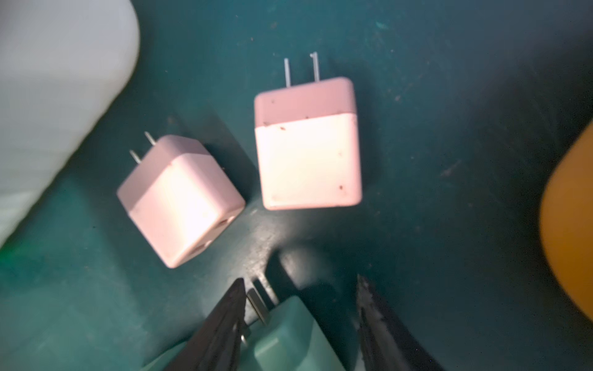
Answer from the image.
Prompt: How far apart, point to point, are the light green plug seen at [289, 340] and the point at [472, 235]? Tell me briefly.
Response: Approximately 3.4 inches.

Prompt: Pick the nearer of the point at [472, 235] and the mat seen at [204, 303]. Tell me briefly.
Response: The point at [472, 235].

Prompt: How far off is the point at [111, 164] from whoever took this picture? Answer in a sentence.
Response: It's roughly 5.3 inches from the lens.

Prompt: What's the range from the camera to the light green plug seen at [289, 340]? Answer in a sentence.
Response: That's 3.1 inches.

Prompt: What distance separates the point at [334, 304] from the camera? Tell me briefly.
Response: Depth: 3.9 inches.

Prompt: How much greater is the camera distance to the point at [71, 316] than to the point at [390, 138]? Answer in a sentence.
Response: The gap is 1.6 inches.

